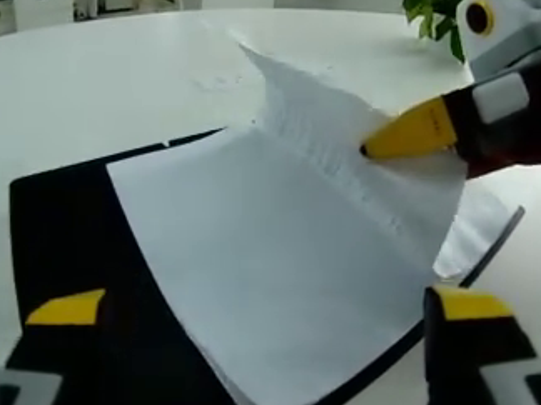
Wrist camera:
**Question:** depth of the spot at pixel 291,367
**Answer:** about 20.8 centimetres

**Question:** Can you tell how far the spot at pixel 257,160 is from the camera?
**Answer:** about 36.9 centimetres

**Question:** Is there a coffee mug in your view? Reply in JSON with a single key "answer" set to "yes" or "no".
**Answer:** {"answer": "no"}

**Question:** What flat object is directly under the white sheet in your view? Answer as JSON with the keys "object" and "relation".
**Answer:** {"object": "flat black object", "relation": "under the white sheet"}

**Question:** depth from camera for the spot at pixel 89,79
**Answer:** about 50.3 centimetres

**Question:** The point at pixel 251,254 — depth?
**Answer:** about 27.8 centimetres

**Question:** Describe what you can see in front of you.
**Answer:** A white, paper-like sheet with a raised, creased part lies over a flat black object on a white table. A yellow-tipped black gripper finger touches the raised part from the right, and two more yellow-and-black parts show at the bottom corners. Some green leaves are visible at the top right.

